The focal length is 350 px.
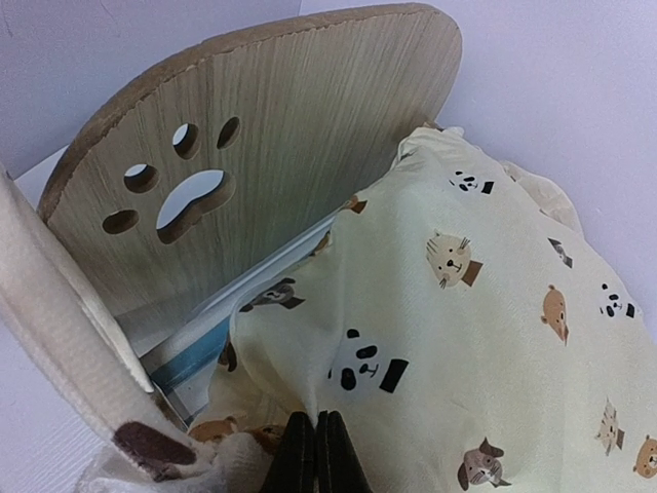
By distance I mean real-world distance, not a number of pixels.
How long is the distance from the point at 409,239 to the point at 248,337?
87mm

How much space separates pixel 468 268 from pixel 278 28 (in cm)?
13.4

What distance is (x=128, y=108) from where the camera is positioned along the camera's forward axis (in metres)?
0.102

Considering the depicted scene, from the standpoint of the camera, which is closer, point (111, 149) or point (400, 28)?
point (111, 149)

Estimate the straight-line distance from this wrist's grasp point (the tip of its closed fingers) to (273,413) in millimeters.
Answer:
14

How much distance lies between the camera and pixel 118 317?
0.629ft

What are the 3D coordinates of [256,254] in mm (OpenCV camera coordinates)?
(-53, 6, 284)

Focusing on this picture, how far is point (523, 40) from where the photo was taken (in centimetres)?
35.7

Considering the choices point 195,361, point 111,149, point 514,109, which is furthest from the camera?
point 514,109

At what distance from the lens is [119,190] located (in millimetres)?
126

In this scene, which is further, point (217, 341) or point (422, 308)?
point (217, 341)

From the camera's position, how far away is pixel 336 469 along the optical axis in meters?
0.065

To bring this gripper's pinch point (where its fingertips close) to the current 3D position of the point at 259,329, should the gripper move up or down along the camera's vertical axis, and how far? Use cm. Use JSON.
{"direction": "up", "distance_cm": 2.5}

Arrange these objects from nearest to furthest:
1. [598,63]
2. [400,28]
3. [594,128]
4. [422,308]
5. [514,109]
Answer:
[422,308] < [400,28] < [598,63] < [594,128] < [514,109]

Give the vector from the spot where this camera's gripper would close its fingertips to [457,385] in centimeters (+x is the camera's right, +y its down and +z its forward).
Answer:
(5.1, 0.0, 2.5)

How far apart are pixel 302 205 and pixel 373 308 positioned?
0.159 meters

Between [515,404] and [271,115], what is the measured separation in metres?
0.169

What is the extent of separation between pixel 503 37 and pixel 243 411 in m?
0.506

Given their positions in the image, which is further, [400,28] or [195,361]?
[195,361]

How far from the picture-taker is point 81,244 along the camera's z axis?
12.9cm

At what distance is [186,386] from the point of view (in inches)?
8.11

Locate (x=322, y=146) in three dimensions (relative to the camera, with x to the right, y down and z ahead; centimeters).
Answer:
(0.1, -6.7, 22.9)

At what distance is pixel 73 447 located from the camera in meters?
0.229

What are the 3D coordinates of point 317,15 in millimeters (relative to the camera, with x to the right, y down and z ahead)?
(-2, -108, 140)

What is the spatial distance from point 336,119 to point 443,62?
12.8cm

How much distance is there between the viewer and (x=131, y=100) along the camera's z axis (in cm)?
10.2

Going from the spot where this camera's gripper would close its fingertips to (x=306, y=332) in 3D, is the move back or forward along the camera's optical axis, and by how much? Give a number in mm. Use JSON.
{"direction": "forward", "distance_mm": 21}
